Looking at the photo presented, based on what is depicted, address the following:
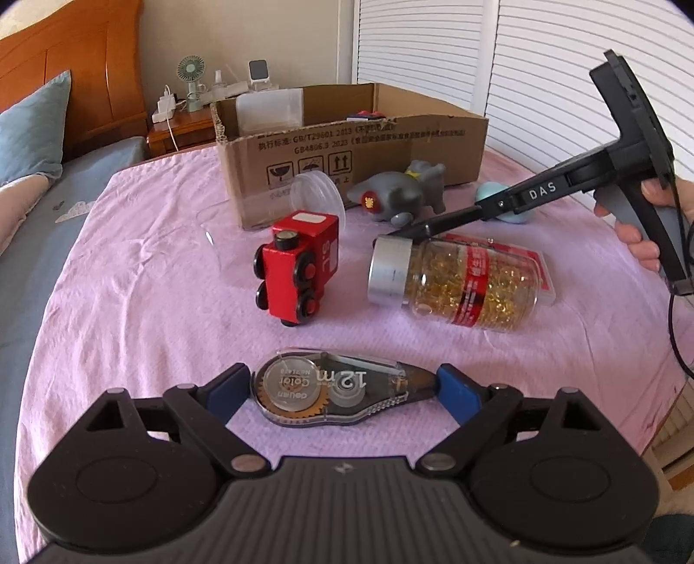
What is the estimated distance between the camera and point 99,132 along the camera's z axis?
29.14 inches

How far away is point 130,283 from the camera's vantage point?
0.204m

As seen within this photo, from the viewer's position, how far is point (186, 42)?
2.692 ft

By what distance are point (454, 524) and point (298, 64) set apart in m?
1.425

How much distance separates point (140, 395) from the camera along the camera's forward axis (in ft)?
0.466

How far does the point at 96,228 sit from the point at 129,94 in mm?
856

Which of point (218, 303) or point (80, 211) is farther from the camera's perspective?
point (80, 211)

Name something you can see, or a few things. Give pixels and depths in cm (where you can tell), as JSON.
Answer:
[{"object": "red toy train", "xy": [299, 267], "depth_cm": 14.9}, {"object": "clear correction-tape dispenser", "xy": [330, 388]}, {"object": "capsule bottle", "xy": [456, 284], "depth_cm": 16.0}]

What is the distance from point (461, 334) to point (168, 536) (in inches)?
6.71

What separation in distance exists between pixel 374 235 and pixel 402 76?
93.0 cm

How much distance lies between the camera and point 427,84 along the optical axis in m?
0.785

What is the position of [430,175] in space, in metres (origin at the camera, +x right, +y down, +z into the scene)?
(0.069, -0.092, 0.239)

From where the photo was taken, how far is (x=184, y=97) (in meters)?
0.921

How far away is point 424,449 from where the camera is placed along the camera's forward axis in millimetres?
128

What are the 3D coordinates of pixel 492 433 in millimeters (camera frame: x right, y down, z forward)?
(37, 35, 68)

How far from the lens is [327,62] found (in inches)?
43.61

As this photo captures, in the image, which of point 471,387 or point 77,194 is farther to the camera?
point 77,194

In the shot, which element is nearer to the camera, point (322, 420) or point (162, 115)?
point (322, 420)
